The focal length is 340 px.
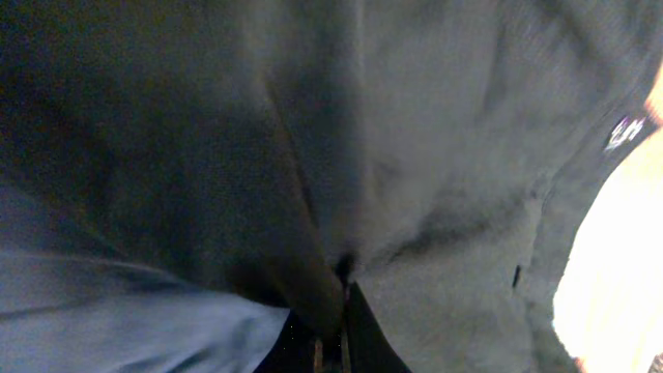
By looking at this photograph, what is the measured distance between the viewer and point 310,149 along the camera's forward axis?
0.138 m

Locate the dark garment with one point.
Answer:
(435,207)

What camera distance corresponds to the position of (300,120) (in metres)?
0.136

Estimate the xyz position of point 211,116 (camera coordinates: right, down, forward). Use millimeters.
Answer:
(-42, -25, 121)

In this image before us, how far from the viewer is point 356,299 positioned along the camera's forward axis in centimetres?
7.9

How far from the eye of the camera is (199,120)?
12.1 cm

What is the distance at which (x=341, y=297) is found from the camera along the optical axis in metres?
0.080

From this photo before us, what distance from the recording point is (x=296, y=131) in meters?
0.135

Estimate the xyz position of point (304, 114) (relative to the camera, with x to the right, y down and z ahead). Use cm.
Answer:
(-1.0, -2.8, 13.5)

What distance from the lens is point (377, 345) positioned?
0.199 ft

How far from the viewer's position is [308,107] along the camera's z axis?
0.444 feet

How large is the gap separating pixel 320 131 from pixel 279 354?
0.095 metres
